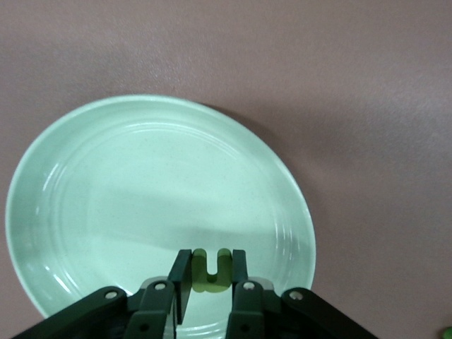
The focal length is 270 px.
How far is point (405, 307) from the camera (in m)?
0.201
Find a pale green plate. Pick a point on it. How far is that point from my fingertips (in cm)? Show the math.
Where the fingertips would meet: pixel (211, 276), depth: about 16.4 cm
Pale green plate: pixel (135, 179), depth: about 18.3 cm
Forward = object depth - fingertip depth = 18.3 - 16.4 = 1.9 cm
Right of the fingertips: about -5.2 cm
Down from the fingertips: about -5.7 cm
Straight-line distance = sqrt(forward^2 + right^2 + down^2) = sqrt(1.9^2 + (-5.2)^2 + (-5.7)^2) = 7.9 cm
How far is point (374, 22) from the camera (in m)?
0.153
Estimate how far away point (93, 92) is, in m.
0.176
